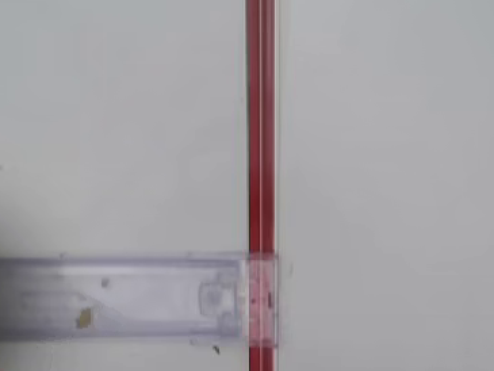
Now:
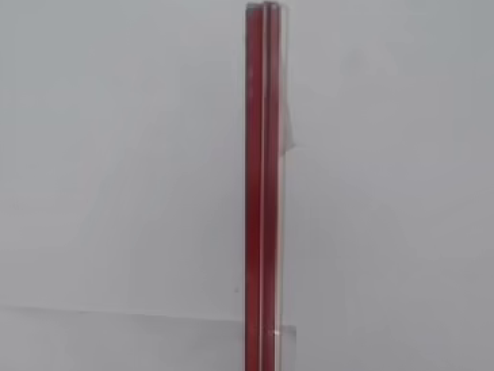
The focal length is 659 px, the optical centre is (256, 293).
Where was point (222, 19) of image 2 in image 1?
out of view
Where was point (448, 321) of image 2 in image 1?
out of view
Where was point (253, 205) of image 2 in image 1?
out of view
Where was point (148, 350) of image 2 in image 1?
out of view
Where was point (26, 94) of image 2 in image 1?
out of view
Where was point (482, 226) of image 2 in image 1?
out of view
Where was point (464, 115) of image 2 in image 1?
out of view
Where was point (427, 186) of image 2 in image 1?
out of view
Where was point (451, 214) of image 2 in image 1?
out of view
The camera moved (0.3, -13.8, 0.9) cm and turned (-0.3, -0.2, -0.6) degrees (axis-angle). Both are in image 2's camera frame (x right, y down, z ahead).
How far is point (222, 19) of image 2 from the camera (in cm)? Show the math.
Match in image 1: out of view, so can't triangulate
Estimated depth ≈ 19.9 cm
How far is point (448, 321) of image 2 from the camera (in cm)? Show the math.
Match in image 1: out of view, so can't triangulate
Estimated depth ≈ 22.6 cm
